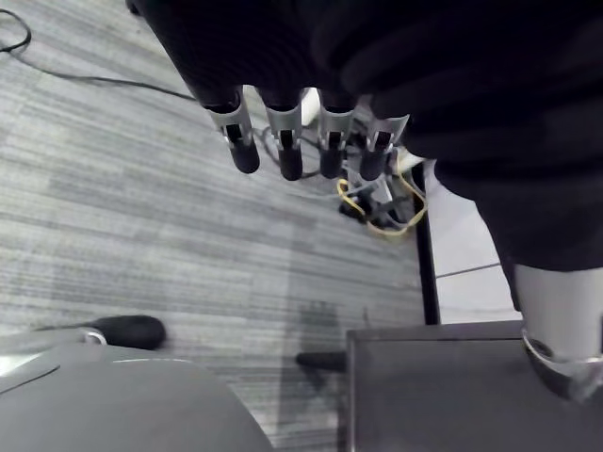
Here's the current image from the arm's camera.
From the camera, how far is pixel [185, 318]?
about 0.554 meters

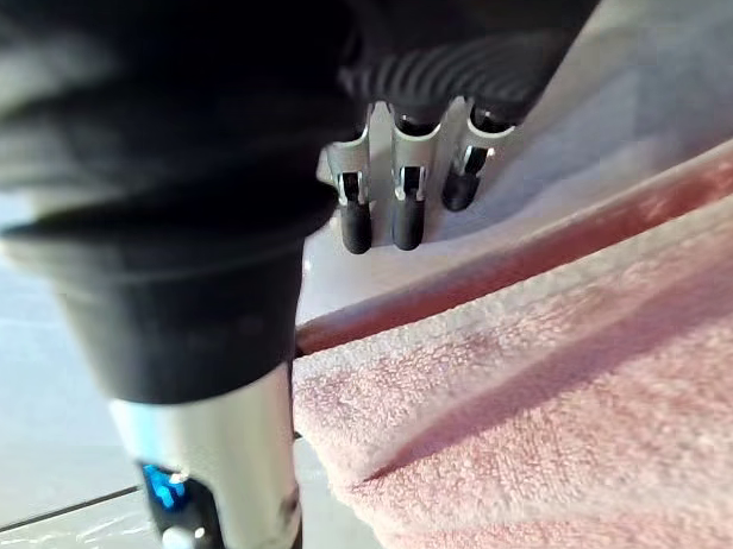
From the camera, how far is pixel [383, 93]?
about 0.072 meters

